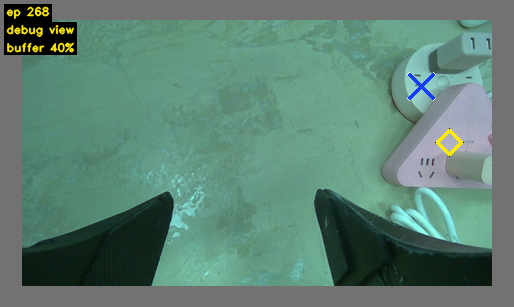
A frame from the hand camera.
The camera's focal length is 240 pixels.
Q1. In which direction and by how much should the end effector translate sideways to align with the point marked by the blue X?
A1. 0.204 m right

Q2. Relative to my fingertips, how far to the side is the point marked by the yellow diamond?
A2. 0.213 m right

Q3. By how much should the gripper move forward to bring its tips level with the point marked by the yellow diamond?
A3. 0.099 m

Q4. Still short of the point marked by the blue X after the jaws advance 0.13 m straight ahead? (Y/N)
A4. Y

